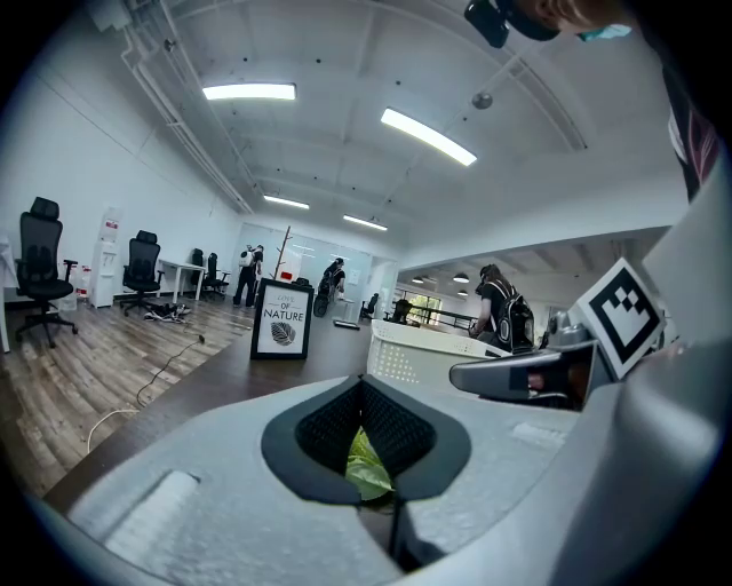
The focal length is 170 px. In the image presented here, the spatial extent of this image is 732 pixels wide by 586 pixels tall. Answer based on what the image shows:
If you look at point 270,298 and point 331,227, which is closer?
point 270,298

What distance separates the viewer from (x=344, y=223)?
518.3 centimetres

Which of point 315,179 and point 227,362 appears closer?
point 227,362

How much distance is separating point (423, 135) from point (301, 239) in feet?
14.05

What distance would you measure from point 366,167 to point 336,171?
74.9 centimetres

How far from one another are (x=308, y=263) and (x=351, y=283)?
141.7 cm

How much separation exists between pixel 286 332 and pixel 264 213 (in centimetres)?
563.5

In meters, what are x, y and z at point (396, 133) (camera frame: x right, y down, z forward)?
(0.572, -2.662, 2.303)

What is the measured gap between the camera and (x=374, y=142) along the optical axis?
102.33 inches

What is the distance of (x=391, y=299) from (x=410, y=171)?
11.416ft

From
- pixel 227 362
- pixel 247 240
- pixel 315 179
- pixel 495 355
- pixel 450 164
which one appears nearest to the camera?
pixel 227 362

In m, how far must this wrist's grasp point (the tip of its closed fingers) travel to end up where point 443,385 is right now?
0.27

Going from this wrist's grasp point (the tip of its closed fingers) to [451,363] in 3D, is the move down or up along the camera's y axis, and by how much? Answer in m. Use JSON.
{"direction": "down", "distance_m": 0.086}

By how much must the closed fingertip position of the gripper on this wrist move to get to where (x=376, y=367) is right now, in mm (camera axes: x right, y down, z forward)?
(19, 92, 199)

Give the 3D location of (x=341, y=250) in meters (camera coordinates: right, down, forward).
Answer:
(-0.638, -1.234, 5.152)

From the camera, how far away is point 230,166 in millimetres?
2929

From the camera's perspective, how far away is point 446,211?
3781 mm

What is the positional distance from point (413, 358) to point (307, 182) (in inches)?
197.15

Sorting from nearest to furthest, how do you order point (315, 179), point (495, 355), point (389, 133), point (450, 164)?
point (495, 355) < point (389, 133) < point (450, 164) < point (315, 179)

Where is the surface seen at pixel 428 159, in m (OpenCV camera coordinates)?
(1.233, -2.456, 2.675)

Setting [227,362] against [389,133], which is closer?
[227,362]

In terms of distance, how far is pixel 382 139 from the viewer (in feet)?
8.17

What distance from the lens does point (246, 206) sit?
406.2 centimetres

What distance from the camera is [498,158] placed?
2040 millimetres

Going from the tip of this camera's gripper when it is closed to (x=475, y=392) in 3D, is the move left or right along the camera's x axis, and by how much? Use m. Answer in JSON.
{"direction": "right", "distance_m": 0.090}

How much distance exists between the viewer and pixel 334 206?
5.11 m

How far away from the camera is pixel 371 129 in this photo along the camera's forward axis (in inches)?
91.86
